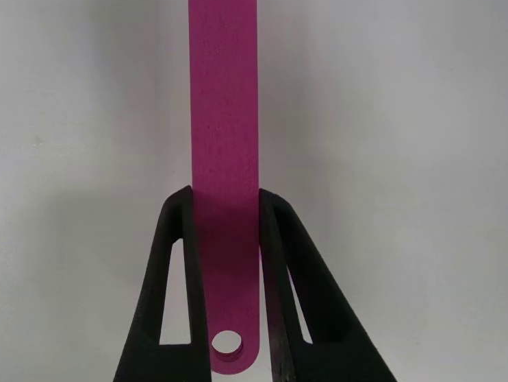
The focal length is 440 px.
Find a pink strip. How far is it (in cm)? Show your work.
Pixel: (224, 72)
Endpoints: (192, 176), (258, 175)
Span in pixels = √((258 − 192)² + (176 − 175)²) = 66 px
True span ≈ 1.7 cm
Depth = focal length × true span ÷ span in pixels = 440 × 1.7 ÷ 66 = 11.3 cm
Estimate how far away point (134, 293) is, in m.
0.153
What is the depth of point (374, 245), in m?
0.154
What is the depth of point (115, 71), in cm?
14.5
